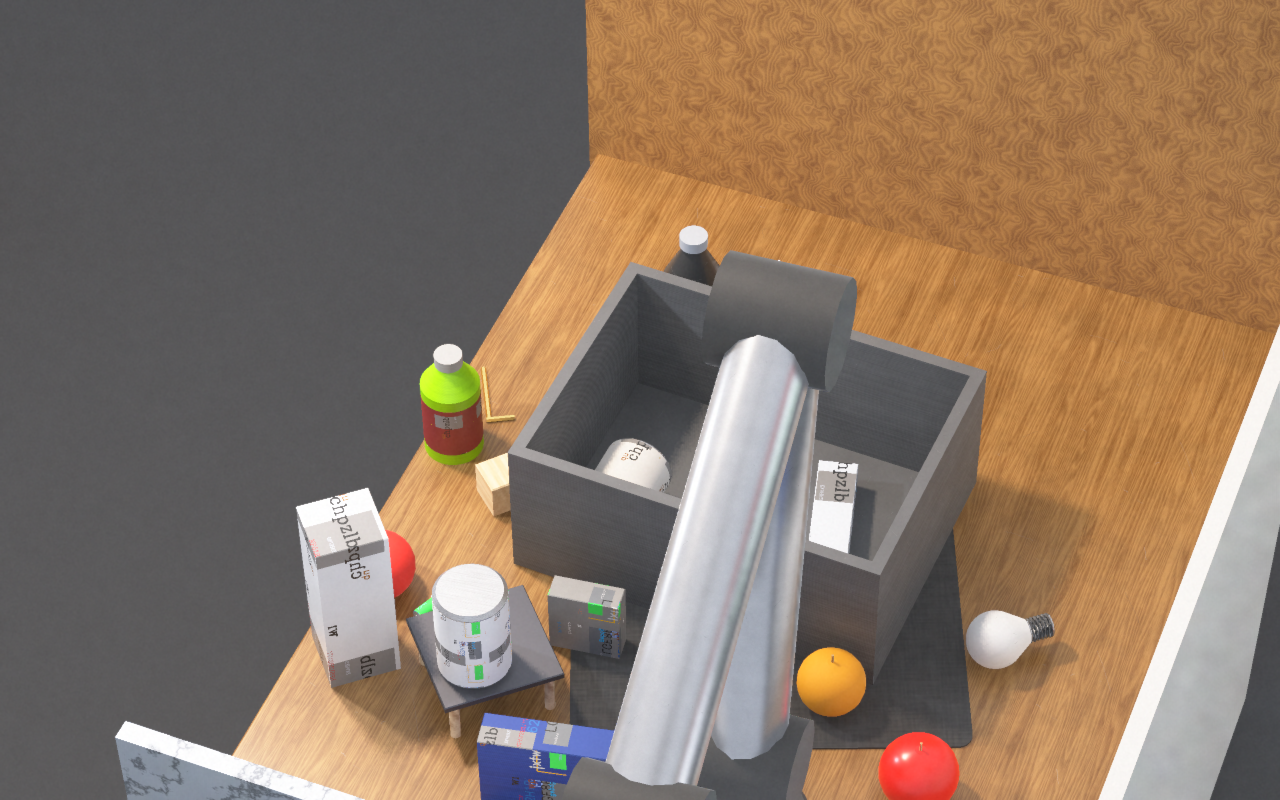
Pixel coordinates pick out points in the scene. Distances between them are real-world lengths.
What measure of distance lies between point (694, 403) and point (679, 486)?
0.122 m

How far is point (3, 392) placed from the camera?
454.2 cm

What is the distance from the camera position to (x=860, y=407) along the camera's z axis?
3.509 meters

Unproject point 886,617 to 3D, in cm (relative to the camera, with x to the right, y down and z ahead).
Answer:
(24.5, 21.6, 331.0)

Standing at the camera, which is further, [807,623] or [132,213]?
[132,213]

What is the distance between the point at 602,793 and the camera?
2.619 m

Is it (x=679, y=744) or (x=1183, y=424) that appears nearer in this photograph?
(x=679, y=744)

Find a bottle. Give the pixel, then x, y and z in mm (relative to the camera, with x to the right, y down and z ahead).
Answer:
[451,408], at (-198, 9, 3497)

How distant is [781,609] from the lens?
2.973m

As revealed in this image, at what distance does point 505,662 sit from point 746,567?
2.002 feet

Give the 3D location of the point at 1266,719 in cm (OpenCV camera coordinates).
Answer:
(77.8, 39.7, 413.6)

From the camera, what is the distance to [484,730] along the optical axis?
125.79 inches

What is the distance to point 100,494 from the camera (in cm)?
441.1

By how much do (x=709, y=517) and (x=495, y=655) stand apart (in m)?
0.588

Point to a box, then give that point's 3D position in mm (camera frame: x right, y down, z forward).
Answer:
(349, 587), at (-284, 183, 3254)

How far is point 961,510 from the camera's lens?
3.504 m

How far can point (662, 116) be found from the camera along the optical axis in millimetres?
3816

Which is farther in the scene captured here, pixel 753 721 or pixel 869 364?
pixel 869 364

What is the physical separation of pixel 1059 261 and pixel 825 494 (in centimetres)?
45.8
